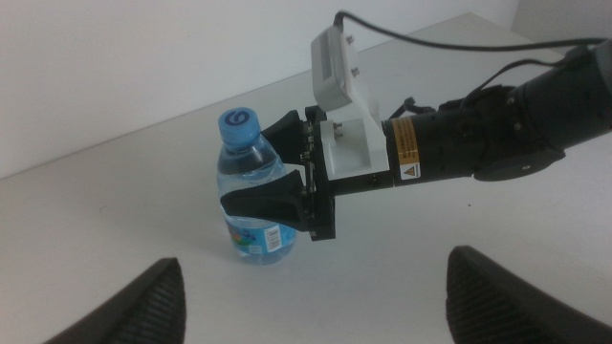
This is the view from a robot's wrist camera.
[request] Tell me whether the bottle at 246,168 is left or right of the end effector.
[reply] left
[request] Along the approach vector, what's the offset from the TCP to the bottle at 246,168 in m? Just the number.
[reply] 0.220
